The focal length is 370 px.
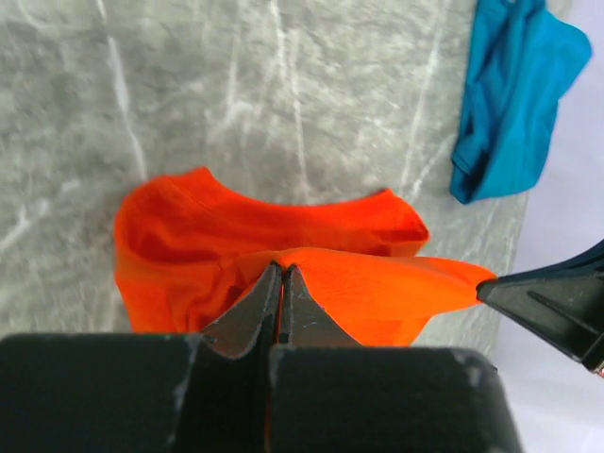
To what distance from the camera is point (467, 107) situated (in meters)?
0.387

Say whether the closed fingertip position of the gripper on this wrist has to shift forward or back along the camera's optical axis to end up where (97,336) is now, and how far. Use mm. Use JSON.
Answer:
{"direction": "back", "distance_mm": 115}

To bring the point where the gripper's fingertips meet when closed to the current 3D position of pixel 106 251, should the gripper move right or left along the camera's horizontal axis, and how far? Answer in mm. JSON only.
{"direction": "left", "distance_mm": 93}

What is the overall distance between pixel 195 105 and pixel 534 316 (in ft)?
0.880

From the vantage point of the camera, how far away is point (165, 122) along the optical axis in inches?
7.46

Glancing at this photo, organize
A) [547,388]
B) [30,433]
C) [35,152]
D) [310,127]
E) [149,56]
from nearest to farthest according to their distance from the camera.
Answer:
[30,433], [35,152], [149,56], [310,127], [547,388]

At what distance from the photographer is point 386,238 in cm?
32.4

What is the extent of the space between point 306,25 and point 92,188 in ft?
0.527

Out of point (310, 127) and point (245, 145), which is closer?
point (245, 145)

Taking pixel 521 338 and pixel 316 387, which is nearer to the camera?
pixel 316 387

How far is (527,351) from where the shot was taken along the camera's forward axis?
0.704 m

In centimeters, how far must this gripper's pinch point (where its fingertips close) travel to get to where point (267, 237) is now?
9.5

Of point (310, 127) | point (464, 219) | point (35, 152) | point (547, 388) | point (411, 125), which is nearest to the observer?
point (35, 152)

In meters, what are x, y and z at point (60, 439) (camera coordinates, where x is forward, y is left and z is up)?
(0.029, 0.019, -0.017)

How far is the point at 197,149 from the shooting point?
0.205 meters

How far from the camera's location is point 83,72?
16.0 centimetres

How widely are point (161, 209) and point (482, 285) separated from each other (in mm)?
231

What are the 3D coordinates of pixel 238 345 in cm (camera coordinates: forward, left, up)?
(7.1, 1.2, -2.2)

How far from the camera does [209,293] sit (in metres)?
0.195

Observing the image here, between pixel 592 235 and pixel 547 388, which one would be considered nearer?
pixel 592 235

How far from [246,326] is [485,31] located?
40.4 centimetres

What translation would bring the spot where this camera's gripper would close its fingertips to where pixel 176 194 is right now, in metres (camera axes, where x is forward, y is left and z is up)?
(0.048, 0.060, 0.036)

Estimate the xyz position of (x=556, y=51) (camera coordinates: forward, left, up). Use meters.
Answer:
(0.431, -0.302, 0.209)

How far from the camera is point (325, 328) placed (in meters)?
0.084

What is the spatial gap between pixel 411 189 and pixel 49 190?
0.978ft

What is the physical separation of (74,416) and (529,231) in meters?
0.754

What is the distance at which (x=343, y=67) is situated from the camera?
0.858 ft
